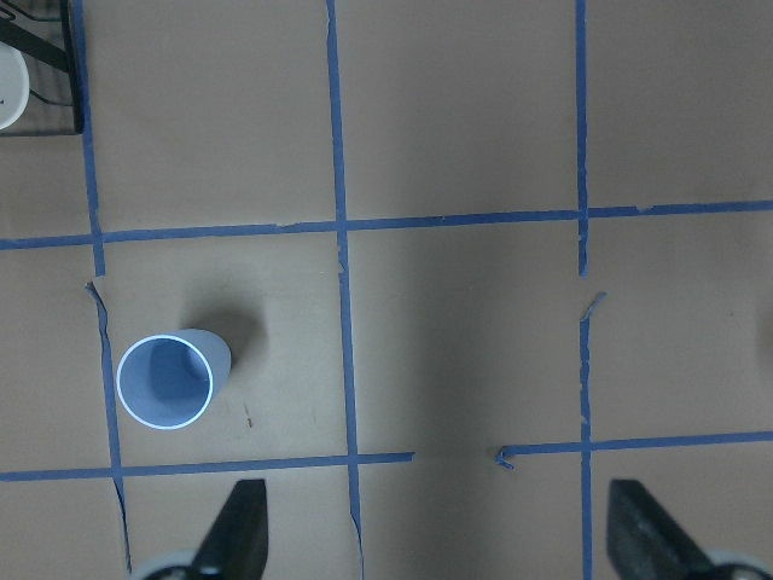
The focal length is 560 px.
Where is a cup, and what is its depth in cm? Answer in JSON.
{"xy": [170, 375], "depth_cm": 54.4}
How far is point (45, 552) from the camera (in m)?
0.578
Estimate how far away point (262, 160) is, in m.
0.548
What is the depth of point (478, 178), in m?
0.554
